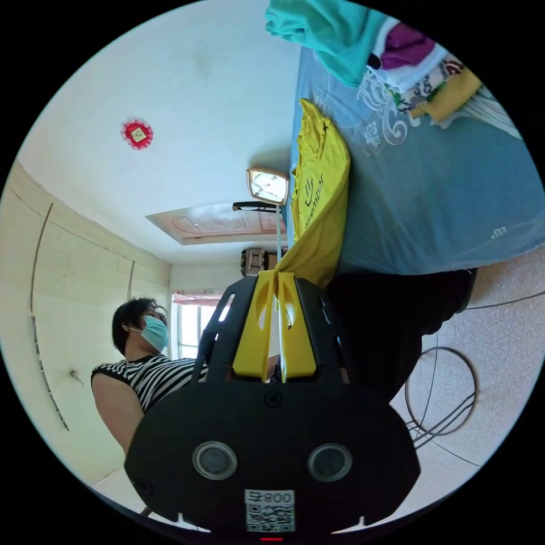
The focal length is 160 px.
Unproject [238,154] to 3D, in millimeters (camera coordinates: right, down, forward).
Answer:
(-350, -1171, 1238)

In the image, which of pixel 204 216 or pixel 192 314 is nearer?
pixel 204 216

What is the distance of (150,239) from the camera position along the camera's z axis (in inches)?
112.37

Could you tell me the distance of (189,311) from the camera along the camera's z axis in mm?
4526

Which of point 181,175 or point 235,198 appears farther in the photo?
point 235,198

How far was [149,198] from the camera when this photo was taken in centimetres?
163.8

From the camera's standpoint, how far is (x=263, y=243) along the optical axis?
339.3 cm

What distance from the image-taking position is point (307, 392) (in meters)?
0.047

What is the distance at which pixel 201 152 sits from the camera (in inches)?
45.53

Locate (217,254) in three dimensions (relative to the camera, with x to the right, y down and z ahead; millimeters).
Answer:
(-1470, -605, 3891)

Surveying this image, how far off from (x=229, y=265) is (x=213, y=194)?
2.735 m

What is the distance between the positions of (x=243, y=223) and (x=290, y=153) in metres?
1.729

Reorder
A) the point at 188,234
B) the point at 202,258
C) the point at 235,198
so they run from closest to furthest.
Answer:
the point at 235,198
the point at 188,234
the point at 202,258

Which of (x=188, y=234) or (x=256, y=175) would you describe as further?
(x=188, y=234)

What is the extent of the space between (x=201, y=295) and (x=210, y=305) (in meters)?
0.377

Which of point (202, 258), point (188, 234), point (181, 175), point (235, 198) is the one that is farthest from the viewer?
point (202, 258)

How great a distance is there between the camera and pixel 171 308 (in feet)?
13.989

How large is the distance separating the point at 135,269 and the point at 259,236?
10.403ft

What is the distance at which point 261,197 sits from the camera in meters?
1.779

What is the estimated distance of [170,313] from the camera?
13.937 feet

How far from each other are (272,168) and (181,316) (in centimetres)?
487.0

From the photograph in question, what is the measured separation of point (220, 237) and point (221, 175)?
1.882m

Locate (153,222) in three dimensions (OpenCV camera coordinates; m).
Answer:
(-2.151, -0.973, 2.259)
